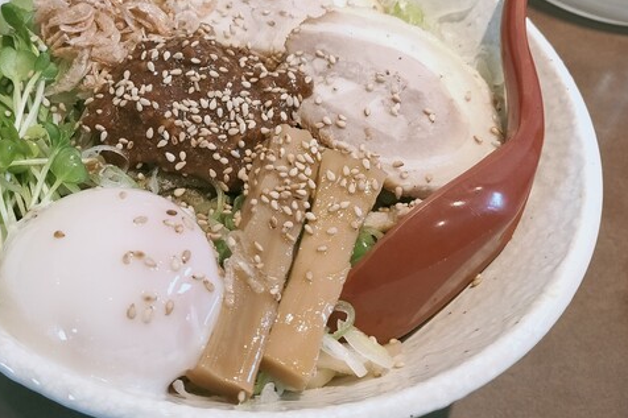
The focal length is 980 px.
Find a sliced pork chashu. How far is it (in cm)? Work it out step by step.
Location: (395, 96)
Edges: (300, 28), (482, 157)
Apparent span = √((482 - 300)² + (157 - 28)²) = 223 px
Physical span ≈ 6.5 cm
Depth = focal length × physical span / apparent span = 980 × 6.5 / 223 = 28.6 cm
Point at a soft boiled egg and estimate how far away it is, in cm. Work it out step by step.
Location: (111, 286)
Edges: (3, 257), (217, 313)
Apparent span = √((217 - 3)² + (313 - 257)²) = 221 px
Physical span ≈ 5.2 cm
Depth = focal length × physical span / apparent span = 980 × 5.2 / 221 = 23.1 cm
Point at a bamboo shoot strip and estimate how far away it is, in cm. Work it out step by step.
Location: (259, 263)
Edges: (222, 394), (296, 128)
Apparent span = √((296 - 222)² + (394 - 128)²) = 276 px
Physical span ≈ 7.0 cm
Depth = focal length × physical span / apparent span = 980 × 7.0 / 276 = 24.9 cm
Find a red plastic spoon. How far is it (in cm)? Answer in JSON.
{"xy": [480, 189], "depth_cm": 24.9}
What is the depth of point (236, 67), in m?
0.289
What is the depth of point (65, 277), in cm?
23.2
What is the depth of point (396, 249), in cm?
24.4
